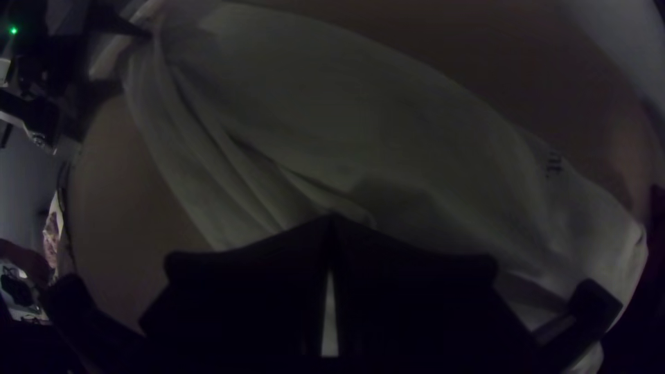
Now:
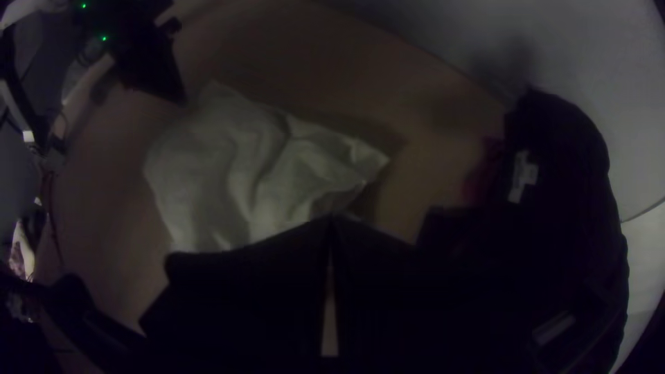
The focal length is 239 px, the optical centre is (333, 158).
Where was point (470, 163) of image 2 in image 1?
[643, 219]
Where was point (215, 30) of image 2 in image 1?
out of view
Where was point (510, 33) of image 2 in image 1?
out of view
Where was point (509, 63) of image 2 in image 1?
out of view
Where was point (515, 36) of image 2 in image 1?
out of view
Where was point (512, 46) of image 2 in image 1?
out of view
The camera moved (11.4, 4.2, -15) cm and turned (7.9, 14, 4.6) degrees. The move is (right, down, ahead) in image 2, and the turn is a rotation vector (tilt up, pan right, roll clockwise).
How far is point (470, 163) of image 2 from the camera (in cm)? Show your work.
Match in image 1: (643, 219)
Lens distortion: too large to triangulate
Depth by eye ~ 27.1 cm
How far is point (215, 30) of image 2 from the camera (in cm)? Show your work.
Match in image 1: out of view, so can't triangulate
Depth by eye ~ 40.2 cm
